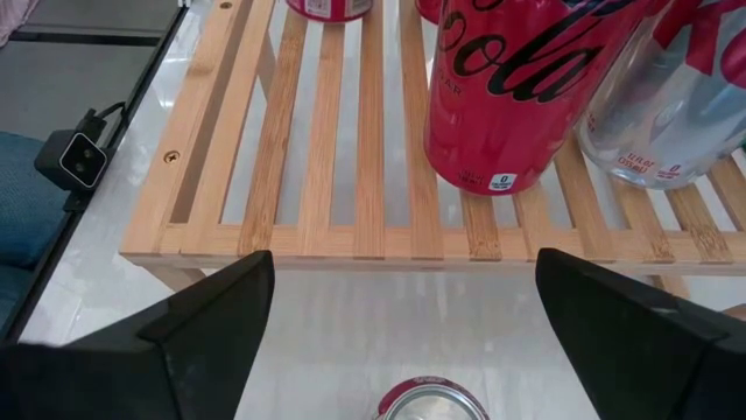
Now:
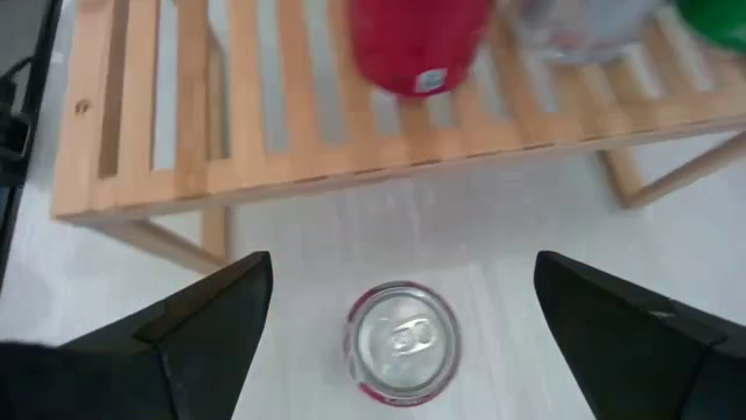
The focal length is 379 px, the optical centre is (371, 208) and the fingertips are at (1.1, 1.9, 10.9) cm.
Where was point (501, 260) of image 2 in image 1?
[544, 372]
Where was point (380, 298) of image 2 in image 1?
[418, 393]
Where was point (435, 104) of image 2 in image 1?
[501, 206]
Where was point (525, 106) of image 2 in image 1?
[589, 221]
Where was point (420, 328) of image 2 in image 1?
out of view
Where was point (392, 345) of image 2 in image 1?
out of view
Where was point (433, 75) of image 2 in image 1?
[502, 177]
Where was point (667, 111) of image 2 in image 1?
[737, 246]
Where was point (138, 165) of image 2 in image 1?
[207, 217]
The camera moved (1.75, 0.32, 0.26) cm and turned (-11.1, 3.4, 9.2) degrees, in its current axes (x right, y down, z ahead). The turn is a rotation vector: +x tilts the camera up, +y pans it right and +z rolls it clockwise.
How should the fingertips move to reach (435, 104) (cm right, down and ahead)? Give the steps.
Match in image 1: (501, 206)
Lens distortion: small
Without the rotation = (501, 206) rotated by (11.1, -3.4, -9.2) degrees = (471, 113)
Disparity in x = 471 - 435 = 36 px
Pixels from centre = 471 - 371 = 100 px
Depth = (focal length · move right - pixels from centre · move ahead) / disparity = (379 · 1.75 - 100 · 0.26) / 36 = (663.25 - 26) / 36 = 637.25 / 36 = 17.7 cm
Right of the camera = (x - centre x) · depth / focal length = (435 - 371) · 17.7 / 379 = 3.0 cm
Down from the camera = (y - centre y) · depth / focal length = (104 - 208) · 17.7 / 379 = -4.9 cm
From the fingertips = (right, down, depth) - fingertips = (3.0, -4.9, 17.7) - (1.1, 1.9, 10.9) = (1.9, -6.8, 6.8) cm
Would the fingertips close on that exact spot? no
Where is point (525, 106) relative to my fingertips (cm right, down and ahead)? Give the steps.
Match in image 1: (589, 221)
Lens distortion: small
Without the rotation = (589, 221) rotated by (11.1, -3.4, -9.2) degrees = (558, 115)
Disparity in x = 558 - 525 = 33 px
Pixels from centre = 558 - 371 = 187 px
Depth = (focal length · move right - pixels from centre · move ahead) / disparity = (379 · 1.75 - 187 · 0.26) / 33 = (663.25 - 48.62) / 33 = 614.63 / 33 = 18.6 cm
Right of the camera = (x - centre x) · depth / focal length = (525 - 371) · 18.6 / 379 = 7.6 cm
Down from the camera = (y - centre y) · depth / focal length = (106 - 208) · 18.6 / 379 = -5.0 cm
From the fingertips = (right, down, depth) - fingertips = (7.6, -5.0, 18.6) - (1.1, 1.9, 10.9) = (6.5, -6.9, 7.7) cm
Would the fingertips close on that exact spot? no
